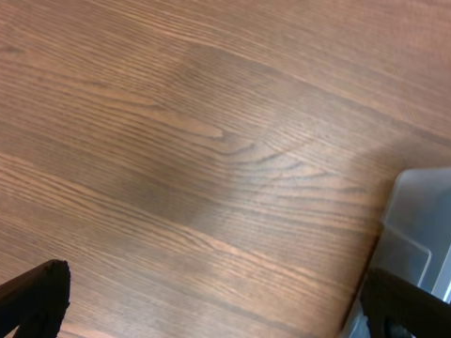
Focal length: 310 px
<question>The container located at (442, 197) is to the right of the end effector, true? (Y/N)</question>
<answer>Y</answer>
<question>How far is the container beyond where the jaws currently end, along the gripper axis? Roughly is fine.</question>
<answer>roughly 7 inches</answer>
